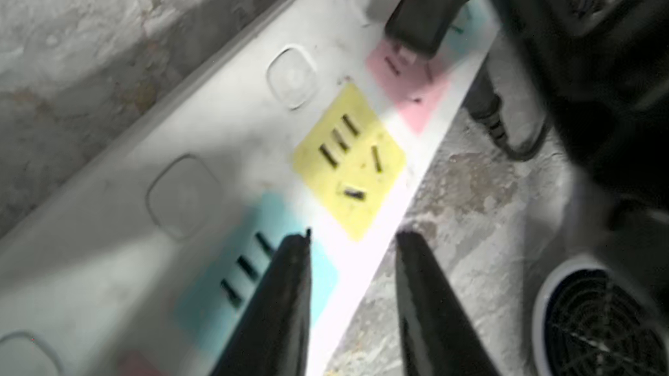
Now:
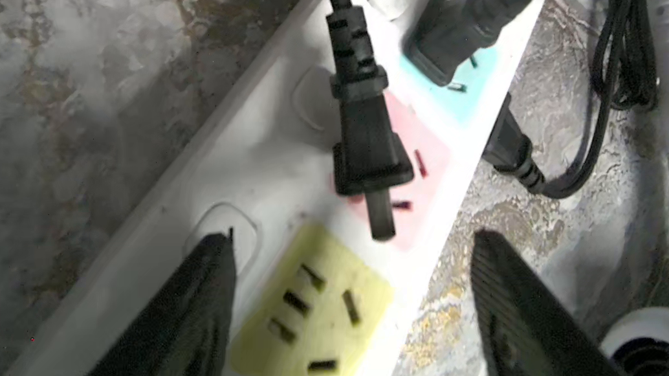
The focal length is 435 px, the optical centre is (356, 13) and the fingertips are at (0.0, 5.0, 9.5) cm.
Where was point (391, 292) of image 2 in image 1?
[404, 159]
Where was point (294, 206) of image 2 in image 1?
[342, 69]
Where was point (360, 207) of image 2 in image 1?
[387, 86]
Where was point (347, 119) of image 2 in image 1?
[397, 0]
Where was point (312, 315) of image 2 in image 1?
[350, 153]
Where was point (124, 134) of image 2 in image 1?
[201, 5]
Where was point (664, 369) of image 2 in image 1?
[595, 294]
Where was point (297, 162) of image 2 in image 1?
[347, 39]
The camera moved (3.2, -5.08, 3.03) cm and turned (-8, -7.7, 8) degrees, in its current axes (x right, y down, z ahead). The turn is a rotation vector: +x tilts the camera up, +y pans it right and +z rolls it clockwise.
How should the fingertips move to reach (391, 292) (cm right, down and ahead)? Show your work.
Same point in image 1: (404, 159)
Lens distortion: small
With the camera's turn undone = (404, 159) rotated by (8, 7.7, -8) degrees = (477, 85)
Shift in y = 85 - 292 = -207 px
Pixels from centre = 85 - 13 = 72 px
Depth = (focal length * move down - pixels from centre * move ahead) / shift = (435 * (-5.08) - 72 * 3.03) / (-207) = (-2209.8 - 218.16) / (-207) = -2427.96 / (-207) = 11.7 cm
Right of the camera: about 0.9 cm
Down from the camera: about 7.1 cm
From the fingertips = (right, down, depth) - fingertips = (0.9, 7.1, 11.7) - (0.0, 5.0, 9.5) = (0.9, 2.1, 2.2) cm
Would closing now pinch that exact spot? no
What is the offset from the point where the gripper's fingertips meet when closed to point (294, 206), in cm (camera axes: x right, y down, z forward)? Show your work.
Same point in image 1: (342, 69)
Lens distortion: small
With the camera's turn undone = (342, 69) rotated by (8, 7.7, -8) degrees = (404, 6)
Shift in y = 6 - 206 = -200 px
Pixels from centre = 6 - 13 = -7 px
Depth = (focal length * move down - pixels from centre * move ahead) / shift = (435 * (-5.08) - (-7) * 3.03) / (-200) = (-2209.8 - (-21.21)) / (-200) = -2188.59 / (-200) = 10.9 cm
Right of the camera: about -1.6 cm
Down from the camera: about 4.6 cm
From the fingertips = (right, down, depth) - fingertips = (-1.6, 4.6, 10.9) - (0.0, 5.0, 9.5) = (-1.6, -0.4, 1.4) cm
Would closing now pinch that exact spot? maybe
